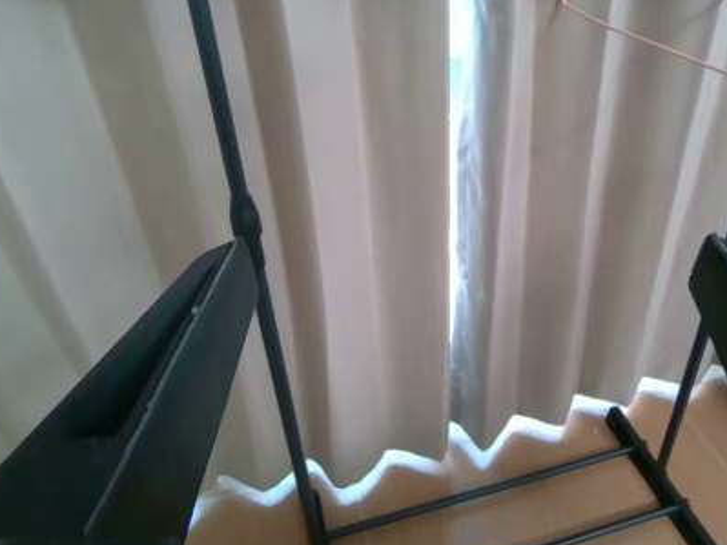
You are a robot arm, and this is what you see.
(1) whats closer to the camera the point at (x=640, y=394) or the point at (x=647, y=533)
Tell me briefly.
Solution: The point at (x=647, y=533) sits closer.
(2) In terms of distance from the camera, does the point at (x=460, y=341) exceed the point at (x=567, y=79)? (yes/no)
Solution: Yes
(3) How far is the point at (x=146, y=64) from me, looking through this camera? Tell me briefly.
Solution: The depth is 31.4in.
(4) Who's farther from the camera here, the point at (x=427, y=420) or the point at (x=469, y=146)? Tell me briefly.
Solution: The point at (x=427, y=420) is further.
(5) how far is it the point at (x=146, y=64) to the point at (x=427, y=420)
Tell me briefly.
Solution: It's about 34.3in.
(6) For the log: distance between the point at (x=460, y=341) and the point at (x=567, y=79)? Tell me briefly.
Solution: 21.5in or so.
